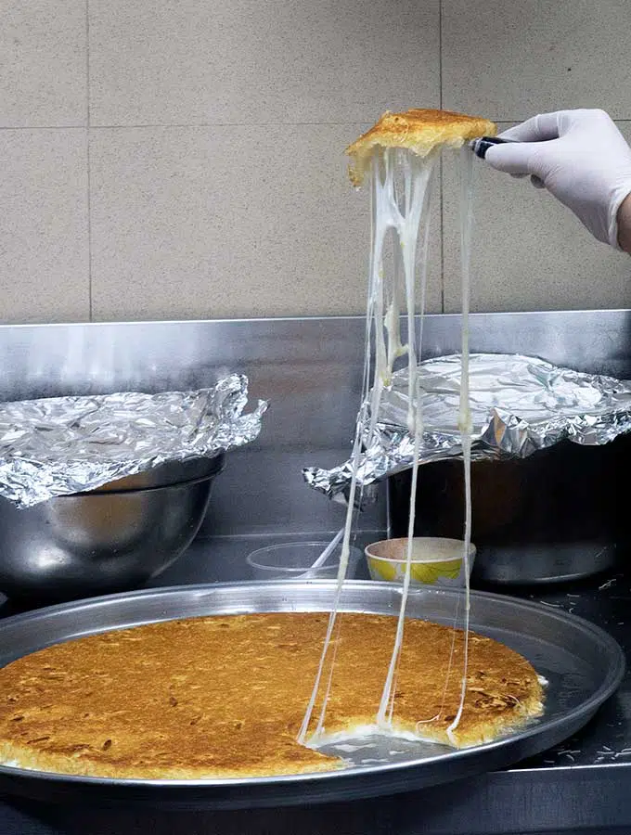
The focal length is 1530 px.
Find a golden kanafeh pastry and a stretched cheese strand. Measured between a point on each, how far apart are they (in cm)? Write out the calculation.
Golden kanafeh pastry: at (417, 135), depth ≈ 123.1 cm
Stretched cheese strand: at (466, 401), depth ≈ 126.7 cm
Offset across the image ≈ 21.7 cm
Depth offset = 126.7 - 123.1 = 3.6 cm
Distance = sqrt(offset across the image^2 + depth offset^2) = sqrt(21.7^2 + 3.6^2) = 22.0 cm
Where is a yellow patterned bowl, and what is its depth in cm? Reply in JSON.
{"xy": [423, 560], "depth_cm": 155.1}
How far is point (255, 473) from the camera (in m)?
1.900
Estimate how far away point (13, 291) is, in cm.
191.1
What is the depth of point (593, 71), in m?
1.917
